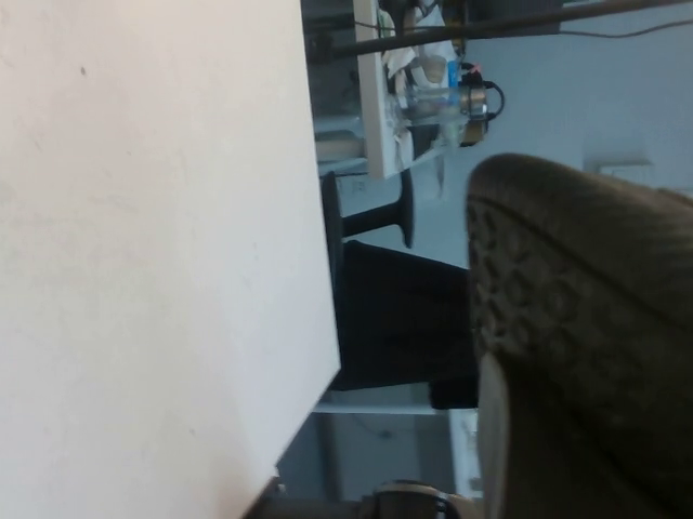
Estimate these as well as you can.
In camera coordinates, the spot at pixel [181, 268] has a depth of 0.44m.
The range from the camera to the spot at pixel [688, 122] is 2.72m.
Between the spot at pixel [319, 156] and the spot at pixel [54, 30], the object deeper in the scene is the spot at pixel [319, 156].
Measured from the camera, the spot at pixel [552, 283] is 0.10m away.
